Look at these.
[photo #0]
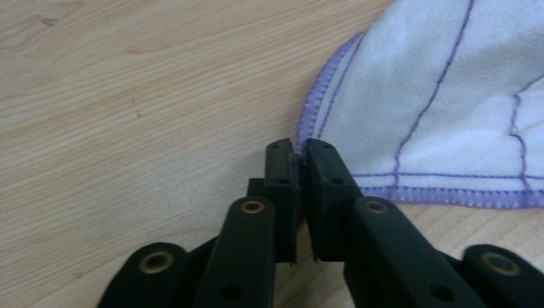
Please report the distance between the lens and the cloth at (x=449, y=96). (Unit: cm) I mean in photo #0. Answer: 10.6
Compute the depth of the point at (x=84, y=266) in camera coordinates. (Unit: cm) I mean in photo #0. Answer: 10.8
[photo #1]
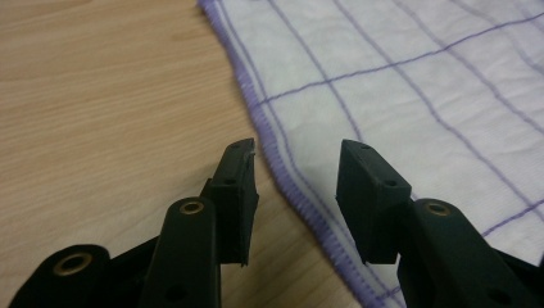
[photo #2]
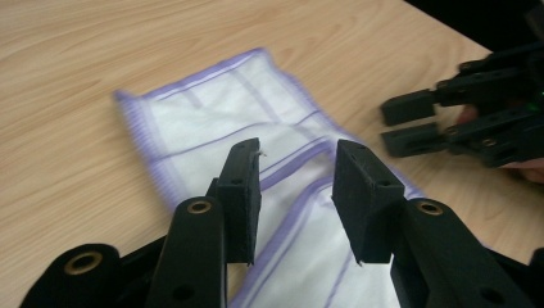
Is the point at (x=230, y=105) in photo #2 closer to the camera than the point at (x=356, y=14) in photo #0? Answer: no
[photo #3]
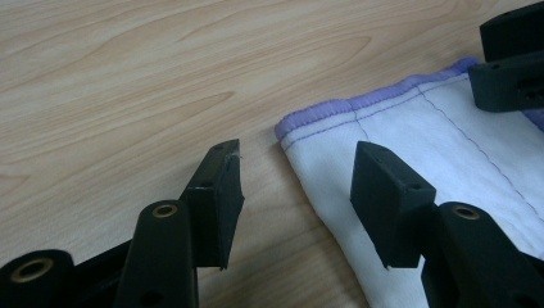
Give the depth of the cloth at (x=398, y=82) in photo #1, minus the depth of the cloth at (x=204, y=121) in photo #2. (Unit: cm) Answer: -2.4
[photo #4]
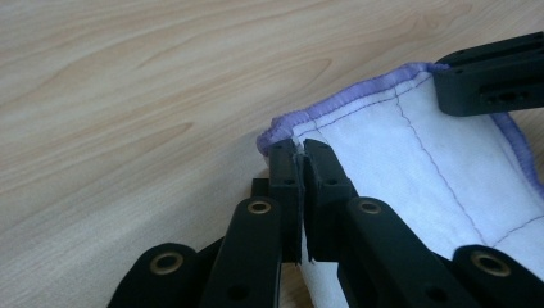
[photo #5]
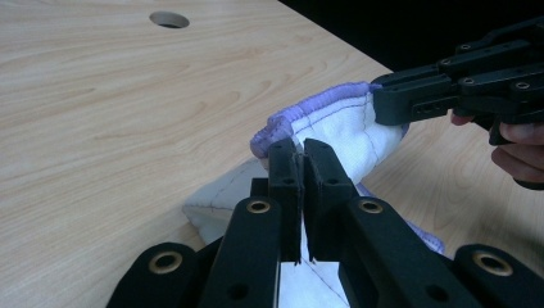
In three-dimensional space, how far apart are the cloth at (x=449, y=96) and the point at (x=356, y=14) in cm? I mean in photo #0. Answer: 6.7
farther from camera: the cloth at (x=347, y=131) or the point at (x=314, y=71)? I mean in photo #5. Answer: point at (x=314, y=71)
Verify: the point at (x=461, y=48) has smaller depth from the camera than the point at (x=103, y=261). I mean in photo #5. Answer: no
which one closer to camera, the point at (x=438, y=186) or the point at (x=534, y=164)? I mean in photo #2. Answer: point at (x=534, y=164)
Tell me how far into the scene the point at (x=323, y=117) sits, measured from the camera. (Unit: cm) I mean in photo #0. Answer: 10.8
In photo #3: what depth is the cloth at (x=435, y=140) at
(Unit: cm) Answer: 12.5
